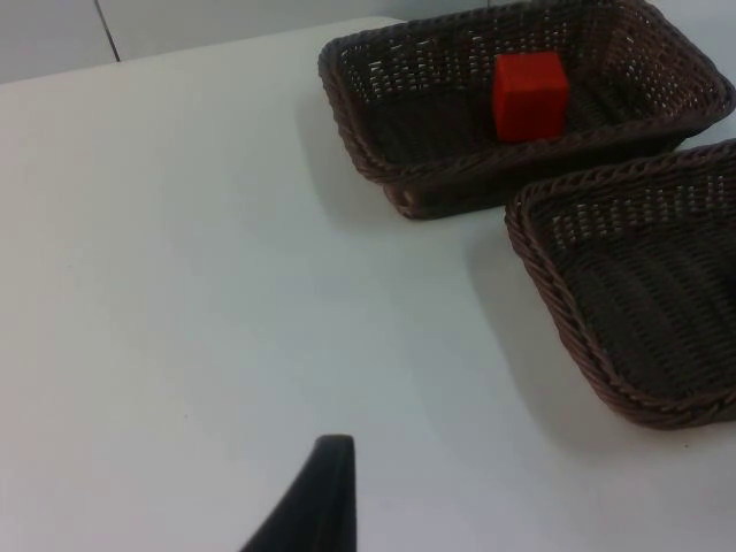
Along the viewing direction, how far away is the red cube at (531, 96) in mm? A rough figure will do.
~542 mm.
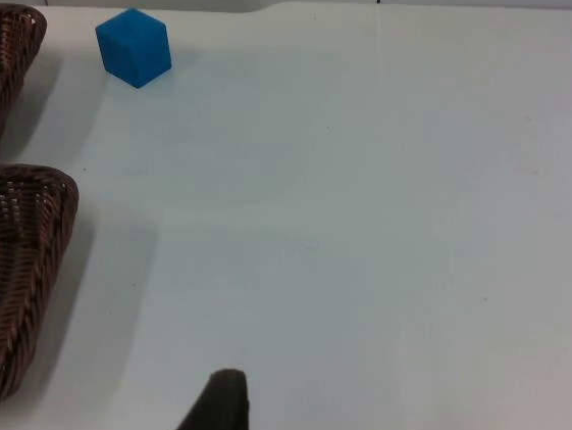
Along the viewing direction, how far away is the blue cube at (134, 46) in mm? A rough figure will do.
~598 mm.
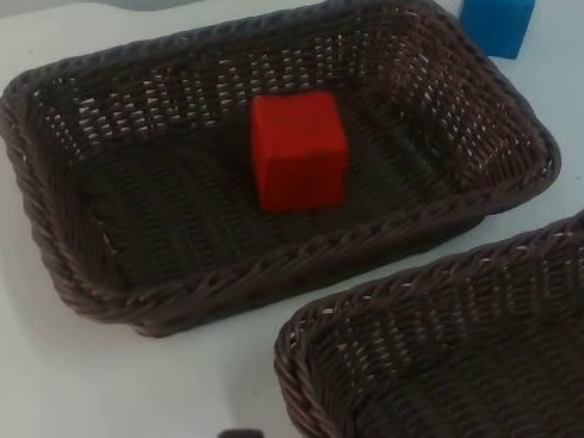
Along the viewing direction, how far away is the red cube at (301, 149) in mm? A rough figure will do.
~486 mm.
